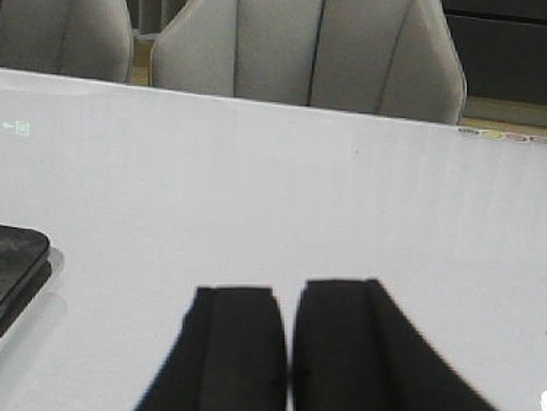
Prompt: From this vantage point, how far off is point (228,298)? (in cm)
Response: around 11.4 cm

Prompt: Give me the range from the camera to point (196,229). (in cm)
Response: around 57.5 cm

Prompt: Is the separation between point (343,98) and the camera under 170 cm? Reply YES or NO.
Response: YES

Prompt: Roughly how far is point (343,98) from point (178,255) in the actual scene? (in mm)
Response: around 680 mm

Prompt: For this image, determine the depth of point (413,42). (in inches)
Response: around 42.3 in

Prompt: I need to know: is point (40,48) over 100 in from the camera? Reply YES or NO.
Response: NO

